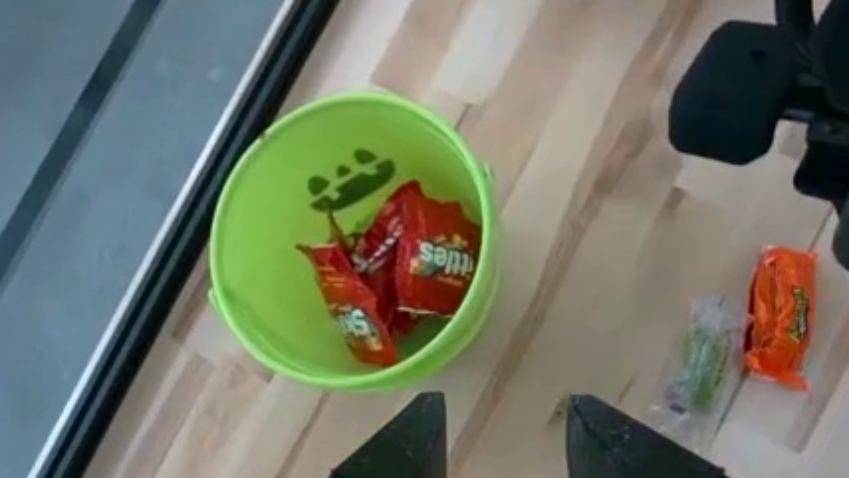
Suppose a hand presses on the camera-view right side of the orange candy at (x=782, y=302) and shoves it sideways; will the orange candy at (x=782, y=302) go away from the gripper or toward the gripper?
Answer: toward the gripper
Counting items across the picture from one side, which side, right or left, should you count from for the orange candy at (x=782, y=302) to be counted before the red candy packet at (x=350, y=296)?
Answer: right
